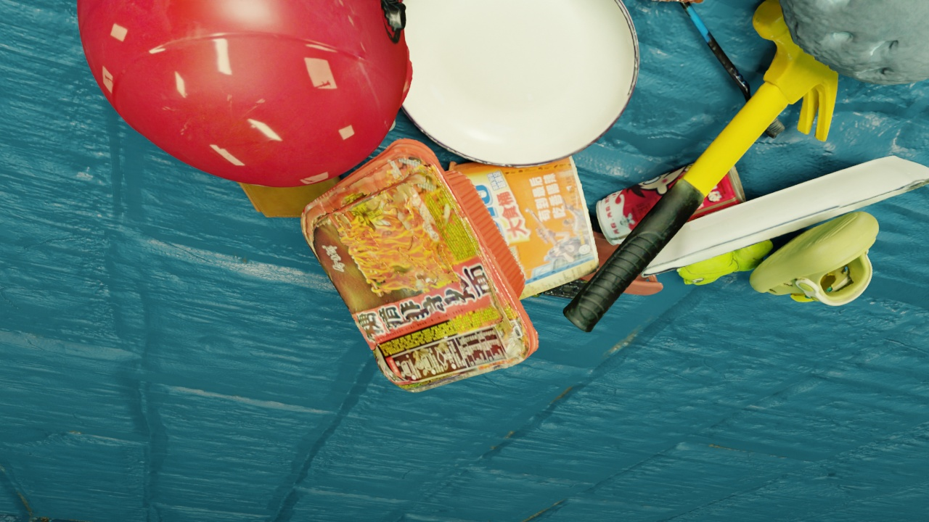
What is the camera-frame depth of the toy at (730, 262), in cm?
76.0
